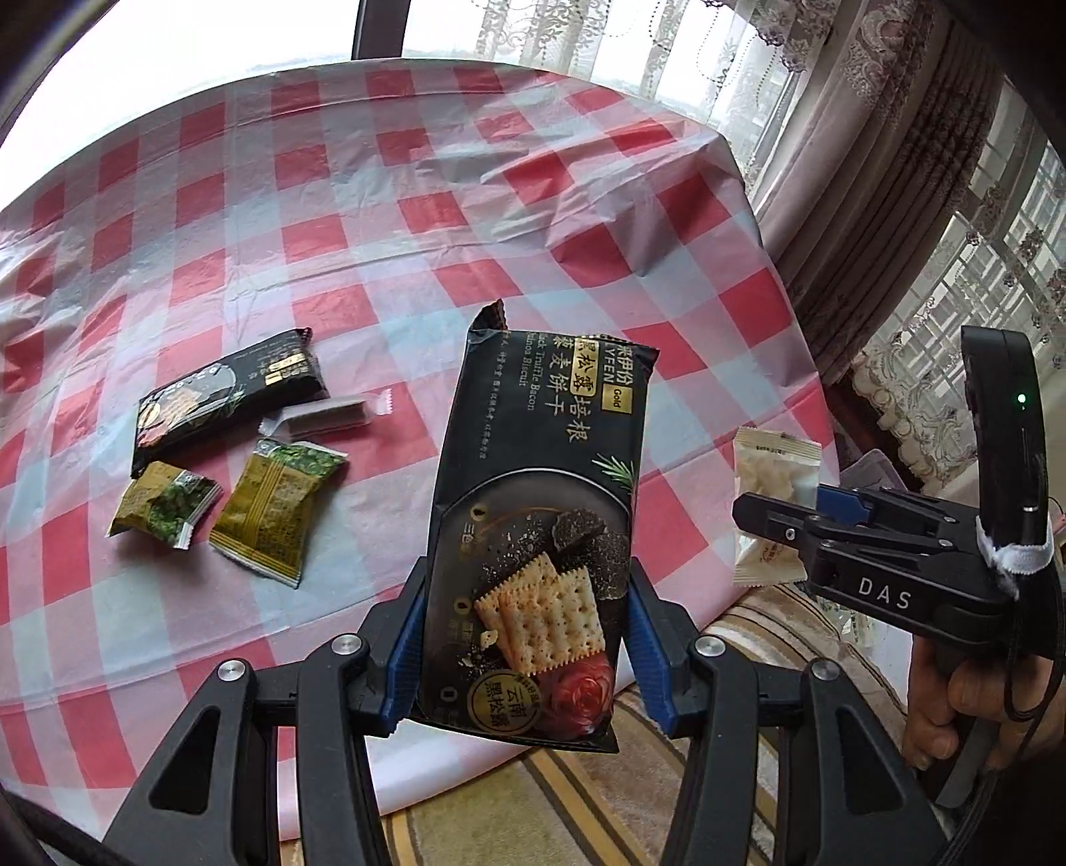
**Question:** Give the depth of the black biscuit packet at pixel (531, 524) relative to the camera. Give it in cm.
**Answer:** About 10.2cm

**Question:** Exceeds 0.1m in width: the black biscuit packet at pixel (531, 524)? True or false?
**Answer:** False

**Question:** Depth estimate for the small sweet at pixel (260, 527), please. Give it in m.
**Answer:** About 0.155m

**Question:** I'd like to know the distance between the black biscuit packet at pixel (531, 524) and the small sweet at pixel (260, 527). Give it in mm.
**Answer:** About 132mm

